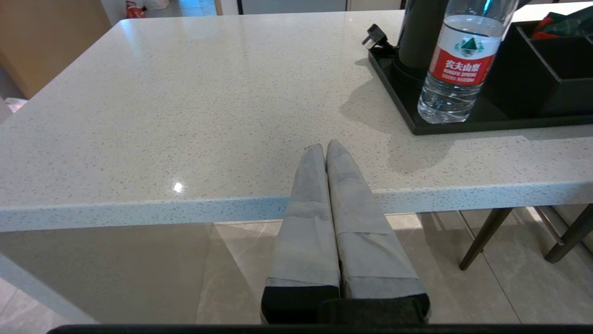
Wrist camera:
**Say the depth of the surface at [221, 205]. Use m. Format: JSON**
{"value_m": 0.302}

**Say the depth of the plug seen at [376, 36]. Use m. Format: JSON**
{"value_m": 0.474}

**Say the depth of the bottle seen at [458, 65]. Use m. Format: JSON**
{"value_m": 0.308}

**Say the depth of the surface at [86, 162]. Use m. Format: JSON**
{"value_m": 0.335}

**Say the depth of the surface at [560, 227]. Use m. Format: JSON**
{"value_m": 1.210}

